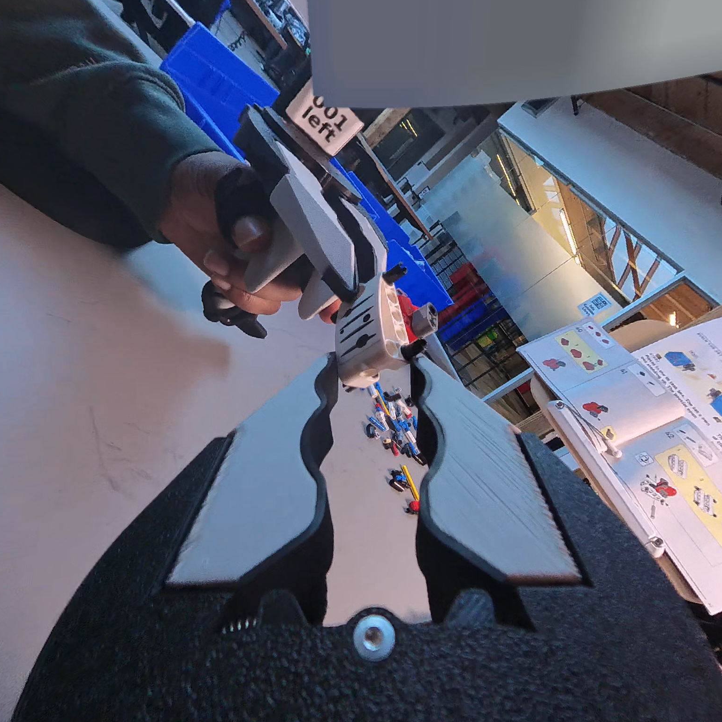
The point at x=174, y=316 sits 0.272 meters from the camera.
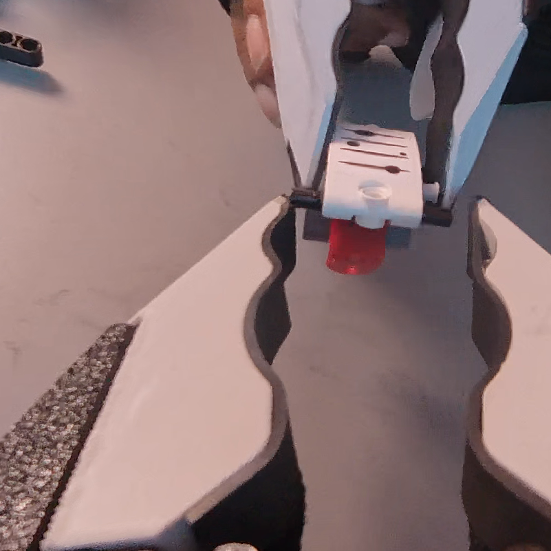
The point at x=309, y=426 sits 0.183 meters from the camera.
